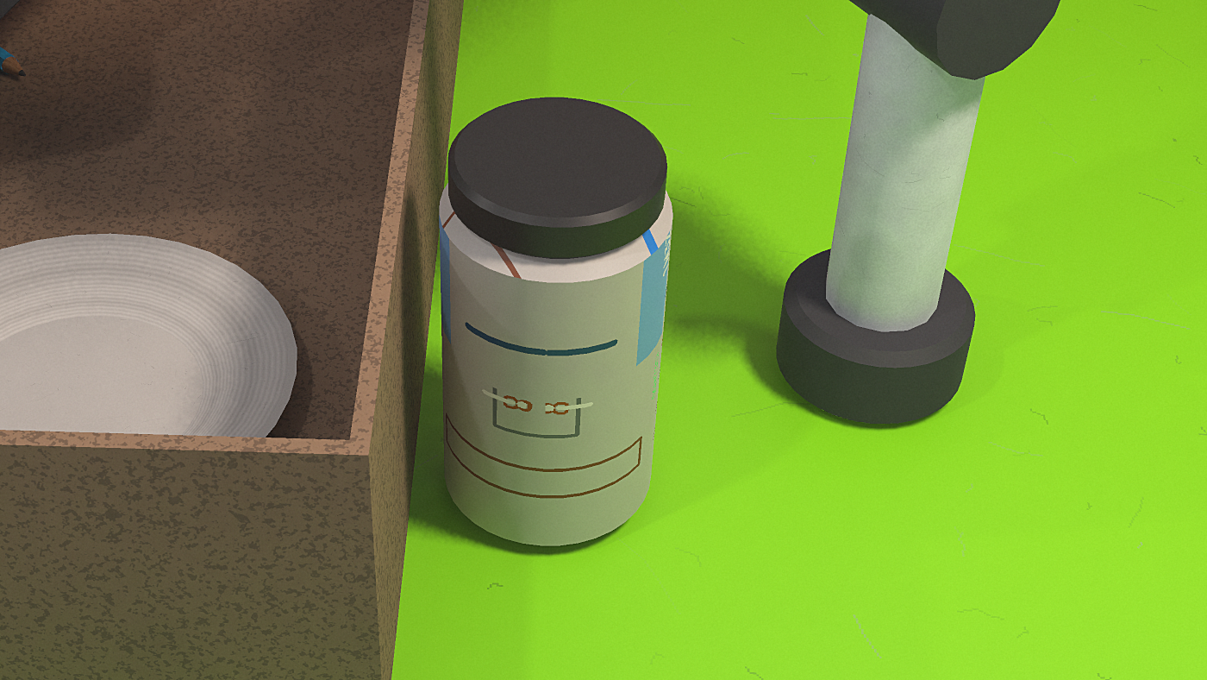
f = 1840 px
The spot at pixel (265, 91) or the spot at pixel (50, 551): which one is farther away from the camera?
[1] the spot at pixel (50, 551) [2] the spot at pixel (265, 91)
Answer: 2
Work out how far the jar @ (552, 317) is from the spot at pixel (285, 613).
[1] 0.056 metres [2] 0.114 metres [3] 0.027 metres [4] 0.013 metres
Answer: 2
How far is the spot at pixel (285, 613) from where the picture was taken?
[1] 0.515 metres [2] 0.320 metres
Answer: 1
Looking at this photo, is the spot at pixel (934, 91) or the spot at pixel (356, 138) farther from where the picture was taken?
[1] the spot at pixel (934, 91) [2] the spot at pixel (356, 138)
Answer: 2
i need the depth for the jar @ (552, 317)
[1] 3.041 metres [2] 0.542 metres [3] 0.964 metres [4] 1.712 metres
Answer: 2
